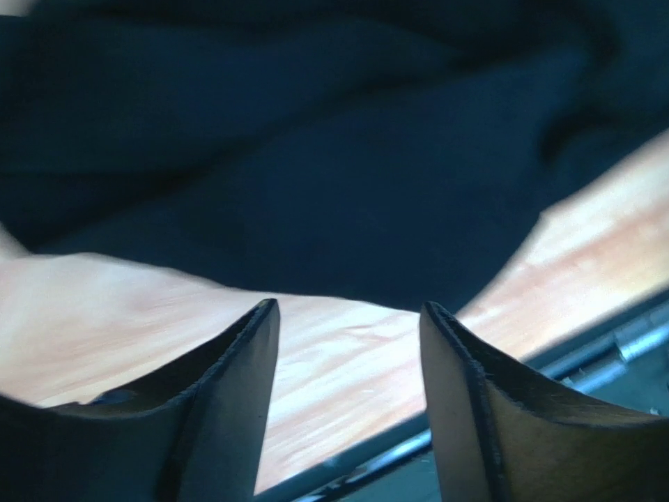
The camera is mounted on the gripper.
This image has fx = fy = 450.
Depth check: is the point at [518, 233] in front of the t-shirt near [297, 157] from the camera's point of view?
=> No.
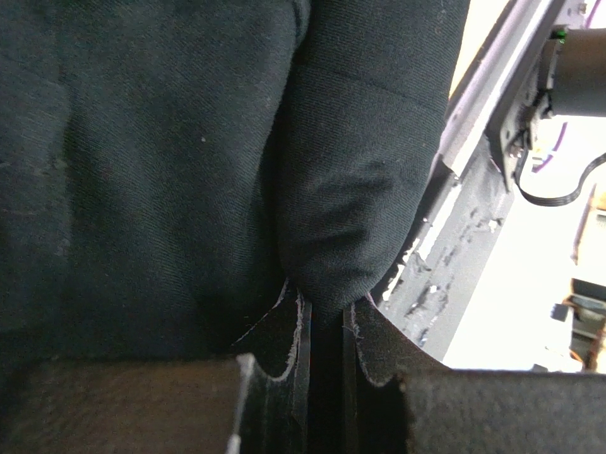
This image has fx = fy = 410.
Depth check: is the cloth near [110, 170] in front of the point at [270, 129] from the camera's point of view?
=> Yes.
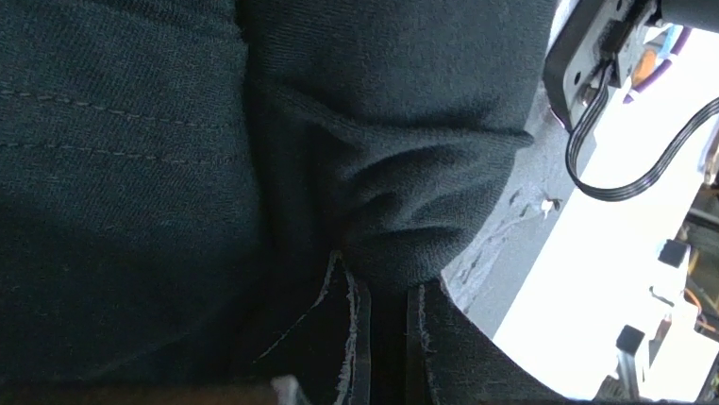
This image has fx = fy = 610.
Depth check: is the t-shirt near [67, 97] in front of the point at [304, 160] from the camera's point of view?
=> Yes.
